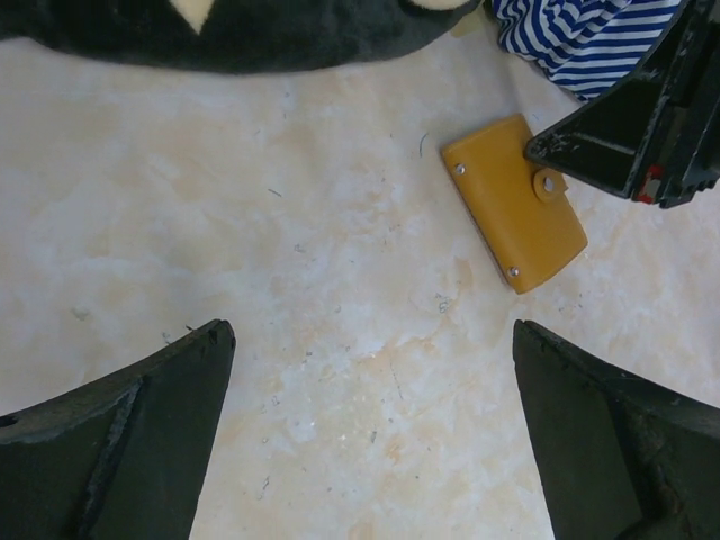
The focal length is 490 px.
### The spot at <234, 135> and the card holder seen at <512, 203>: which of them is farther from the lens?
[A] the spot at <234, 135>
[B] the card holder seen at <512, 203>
[B] the card holder seen at <512, 203>

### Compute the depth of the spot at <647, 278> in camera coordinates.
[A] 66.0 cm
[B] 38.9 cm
[B] 38.9 cm

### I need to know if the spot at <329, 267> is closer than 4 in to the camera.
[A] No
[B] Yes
[A] No

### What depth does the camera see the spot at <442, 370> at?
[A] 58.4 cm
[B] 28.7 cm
[B] 28.7 cm

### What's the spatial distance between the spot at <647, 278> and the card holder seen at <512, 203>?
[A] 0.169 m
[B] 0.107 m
[A] 0.169 m

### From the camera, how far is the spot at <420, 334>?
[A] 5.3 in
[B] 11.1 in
[B] 11.1 in

